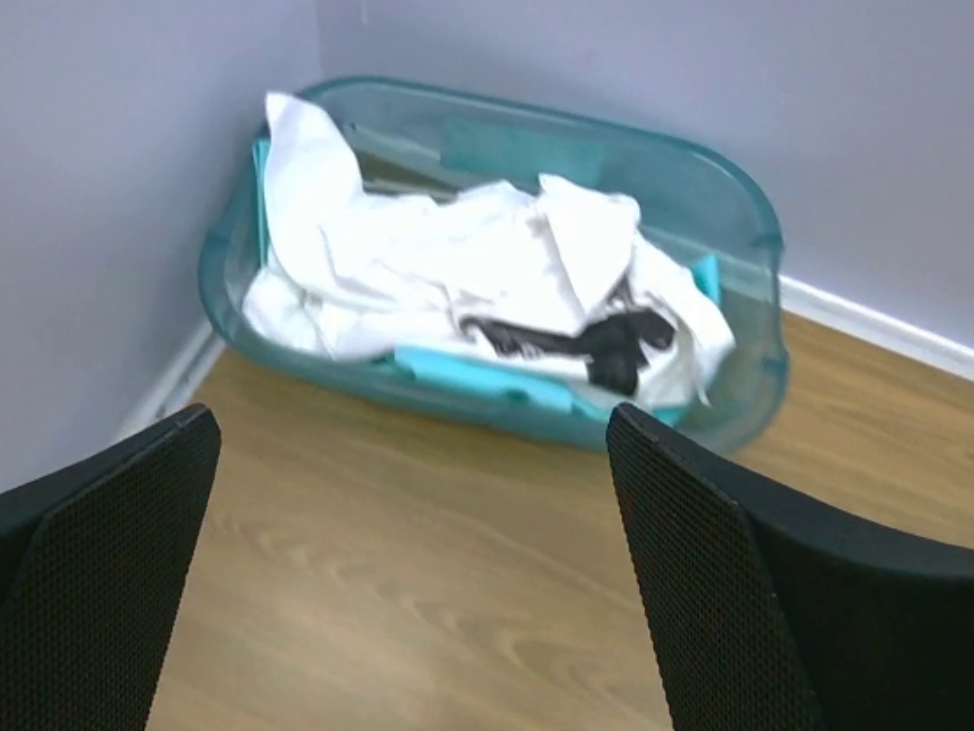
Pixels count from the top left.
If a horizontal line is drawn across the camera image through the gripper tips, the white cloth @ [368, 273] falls above it.
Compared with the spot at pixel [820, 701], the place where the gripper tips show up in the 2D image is higher.
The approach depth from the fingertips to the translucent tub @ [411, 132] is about 0.388 m.
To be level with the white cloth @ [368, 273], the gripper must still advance 0.235 m.
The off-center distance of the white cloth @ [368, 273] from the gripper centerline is 0.038 m left.
